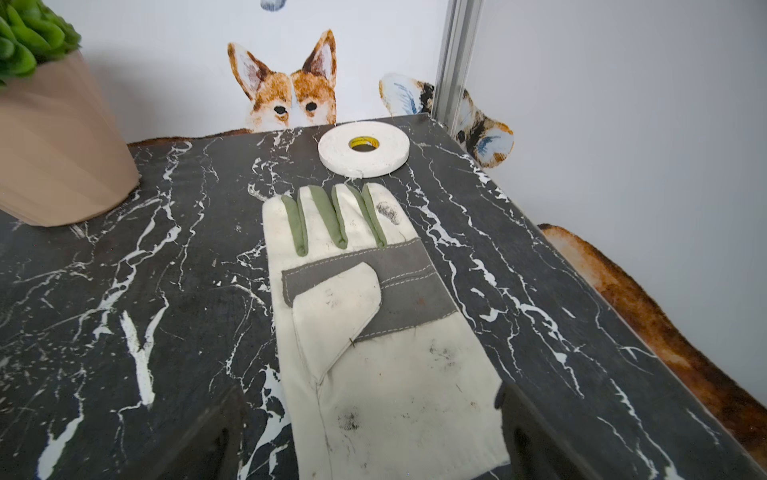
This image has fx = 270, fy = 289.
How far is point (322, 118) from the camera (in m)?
0.443
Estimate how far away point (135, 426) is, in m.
0.158
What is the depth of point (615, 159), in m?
0.251
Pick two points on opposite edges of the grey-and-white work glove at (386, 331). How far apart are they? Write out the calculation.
Physical span ≈ 13.9 cm
Opposite edges: (277, 344), (467, 323)
Span in pixels = √((467 - 277)² + (344 - 323)²) = 191 px
